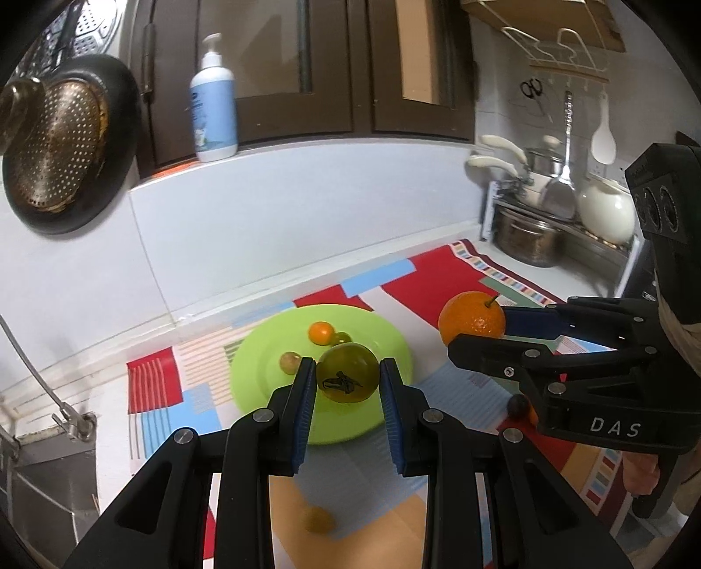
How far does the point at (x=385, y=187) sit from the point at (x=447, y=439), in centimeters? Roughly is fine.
About 44cm, straight-line.
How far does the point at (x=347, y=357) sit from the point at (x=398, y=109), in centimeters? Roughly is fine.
About 52cm, straight-line.
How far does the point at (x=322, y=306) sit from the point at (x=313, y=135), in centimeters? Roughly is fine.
About 28cm, straight-line.
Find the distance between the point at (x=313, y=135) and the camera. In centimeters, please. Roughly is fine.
That's 39cm.
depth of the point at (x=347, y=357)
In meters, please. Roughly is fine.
Somewhere near 0.12m.
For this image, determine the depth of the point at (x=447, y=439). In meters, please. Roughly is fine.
Around 0.07m.
